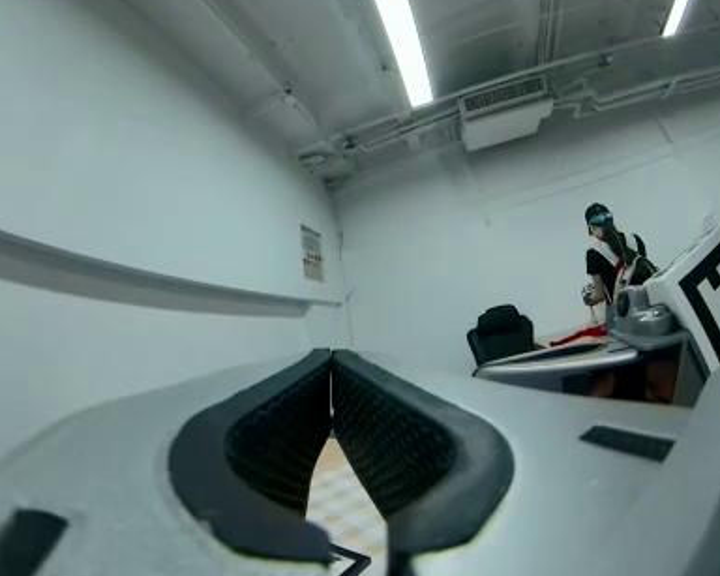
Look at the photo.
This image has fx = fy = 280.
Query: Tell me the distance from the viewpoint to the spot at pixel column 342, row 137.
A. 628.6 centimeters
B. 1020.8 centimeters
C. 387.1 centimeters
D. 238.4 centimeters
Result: D.
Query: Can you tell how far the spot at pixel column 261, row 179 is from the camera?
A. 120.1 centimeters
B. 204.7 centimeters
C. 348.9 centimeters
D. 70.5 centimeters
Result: B.
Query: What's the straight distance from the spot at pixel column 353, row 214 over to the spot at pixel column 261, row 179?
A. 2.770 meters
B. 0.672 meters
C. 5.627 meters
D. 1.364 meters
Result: D.
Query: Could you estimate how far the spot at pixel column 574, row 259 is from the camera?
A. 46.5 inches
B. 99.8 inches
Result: B.
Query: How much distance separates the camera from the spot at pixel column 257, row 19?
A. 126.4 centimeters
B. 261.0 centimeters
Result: A.
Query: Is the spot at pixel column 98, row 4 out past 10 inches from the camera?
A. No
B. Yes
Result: B.
